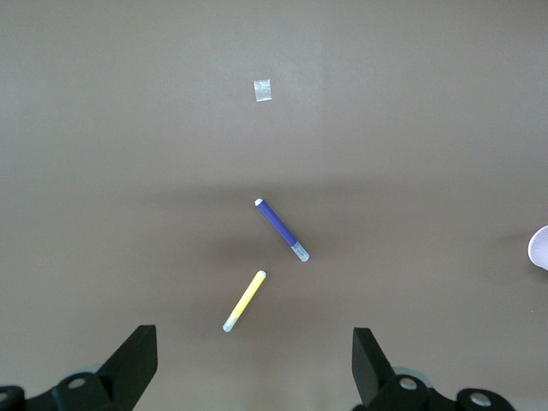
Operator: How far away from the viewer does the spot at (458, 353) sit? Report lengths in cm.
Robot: 62 cm.
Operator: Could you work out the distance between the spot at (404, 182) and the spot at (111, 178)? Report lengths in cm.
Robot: 48 cm.
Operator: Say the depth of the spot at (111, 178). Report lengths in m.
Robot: 0.53 m.
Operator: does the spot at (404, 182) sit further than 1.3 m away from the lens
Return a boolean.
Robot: False
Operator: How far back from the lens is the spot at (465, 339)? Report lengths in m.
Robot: 0.62 m.
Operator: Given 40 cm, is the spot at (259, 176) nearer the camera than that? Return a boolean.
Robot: False
